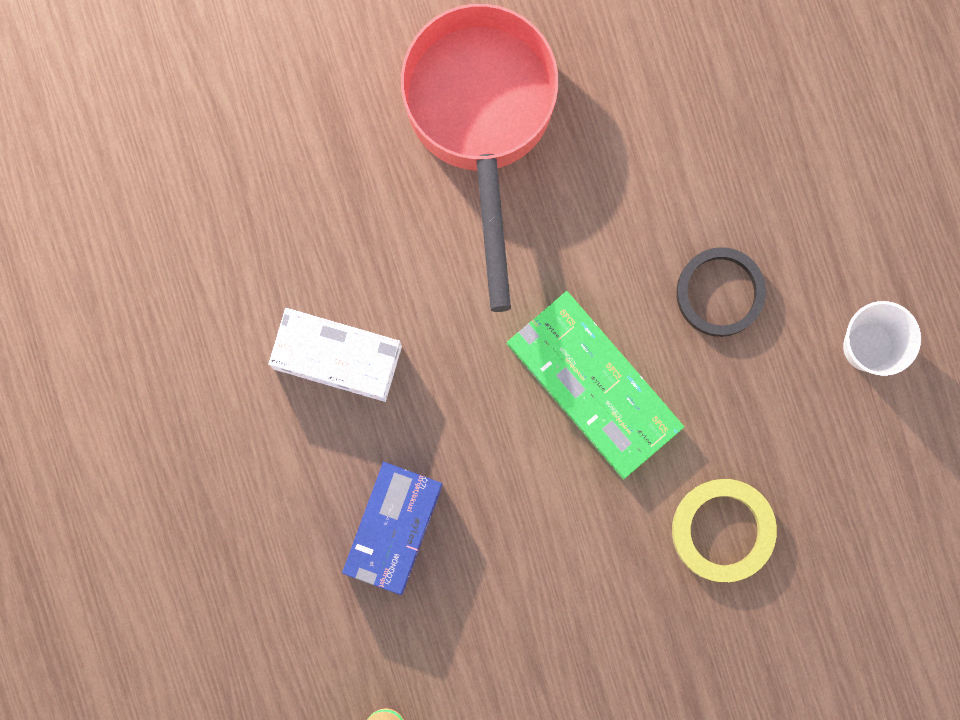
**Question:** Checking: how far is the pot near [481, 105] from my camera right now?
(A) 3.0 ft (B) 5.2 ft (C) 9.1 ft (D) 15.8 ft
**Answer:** C

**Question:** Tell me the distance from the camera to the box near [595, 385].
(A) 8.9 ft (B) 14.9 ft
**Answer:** A

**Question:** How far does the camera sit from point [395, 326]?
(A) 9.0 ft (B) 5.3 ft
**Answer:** A

